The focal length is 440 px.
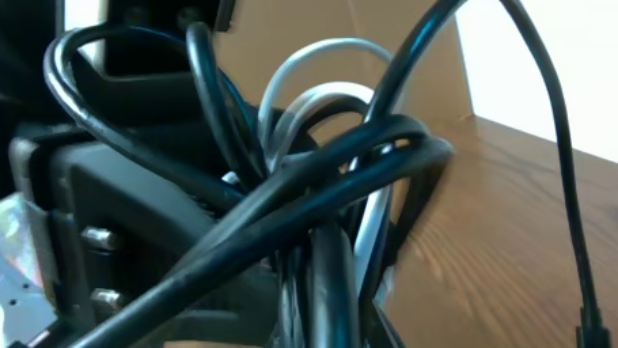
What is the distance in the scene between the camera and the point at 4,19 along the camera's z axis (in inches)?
6.89

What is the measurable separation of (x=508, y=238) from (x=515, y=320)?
154mm

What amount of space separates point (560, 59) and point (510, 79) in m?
0.162

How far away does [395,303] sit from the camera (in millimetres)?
545

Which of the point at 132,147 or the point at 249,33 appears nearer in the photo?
the point at 132,147

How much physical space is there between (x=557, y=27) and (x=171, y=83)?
2.388ft

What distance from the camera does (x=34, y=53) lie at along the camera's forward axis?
181 millimetres

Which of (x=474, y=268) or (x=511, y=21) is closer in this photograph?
(x=474, y=268)

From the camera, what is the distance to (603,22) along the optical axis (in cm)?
60.2

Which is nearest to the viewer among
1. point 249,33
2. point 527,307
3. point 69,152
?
point 69,152

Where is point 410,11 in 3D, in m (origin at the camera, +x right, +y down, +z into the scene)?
(0.223, -0.353, 0.959)

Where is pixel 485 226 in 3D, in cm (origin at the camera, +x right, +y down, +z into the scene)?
(25.7, 7.6, 63.0)

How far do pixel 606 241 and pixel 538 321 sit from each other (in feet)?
0.522

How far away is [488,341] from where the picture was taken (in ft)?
1.459

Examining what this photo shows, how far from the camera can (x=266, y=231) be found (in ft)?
0.235

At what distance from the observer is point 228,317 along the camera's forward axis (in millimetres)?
117

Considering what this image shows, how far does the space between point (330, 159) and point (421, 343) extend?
0.451m

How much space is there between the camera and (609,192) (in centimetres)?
60.4

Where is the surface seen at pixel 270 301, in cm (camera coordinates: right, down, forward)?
(-0.9, 3.1, 10.6)

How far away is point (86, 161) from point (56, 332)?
0.368 meters

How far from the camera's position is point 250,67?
93.3cm

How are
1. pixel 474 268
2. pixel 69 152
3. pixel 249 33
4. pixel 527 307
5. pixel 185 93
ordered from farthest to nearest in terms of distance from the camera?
pixel 249 33
pixel 474 268
pixel 527 307
pixel 185 93
pixel 69 152
